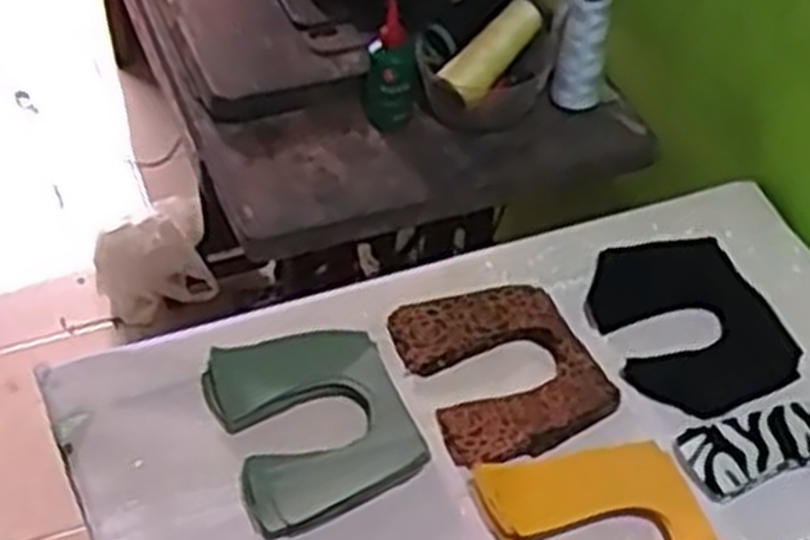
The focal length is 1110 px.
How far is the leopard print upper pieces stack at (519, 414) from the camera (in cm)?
81.2
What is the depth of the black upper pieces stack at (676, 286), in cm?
83.9
